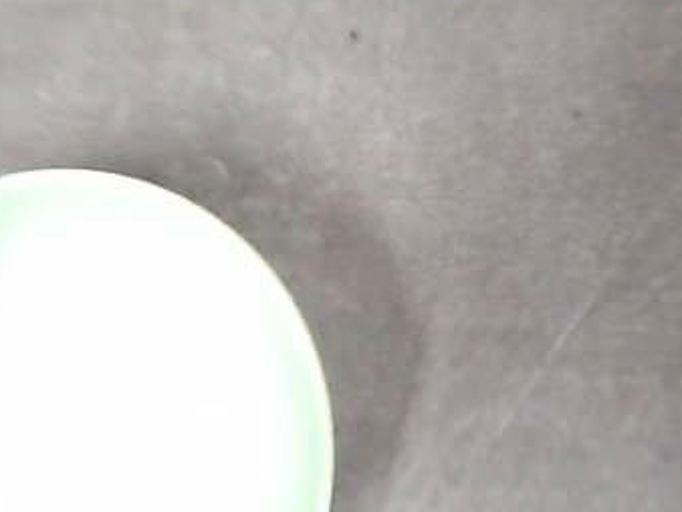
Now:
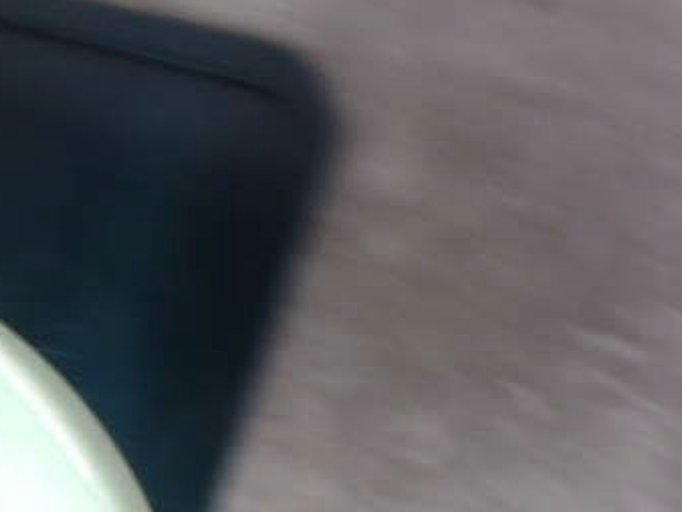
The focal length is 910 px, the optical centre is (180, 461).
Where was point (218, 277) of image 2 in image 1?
out of view
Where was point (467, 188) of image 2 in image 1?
out of view
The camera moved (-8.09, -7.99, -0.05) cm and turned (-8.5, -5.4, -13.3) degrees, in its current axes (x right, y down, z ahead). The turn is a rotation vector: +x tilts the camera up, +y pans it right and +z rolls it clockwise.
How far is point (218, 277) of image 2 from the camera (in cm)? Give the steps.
Same point in image 1: out of view, so can't triangulate
Depth: about 27.9 cm
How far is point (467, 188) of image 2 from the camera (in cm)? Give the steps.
Same point in image 1: out of view, so can't triangulate
Depth: about 26.2 cm
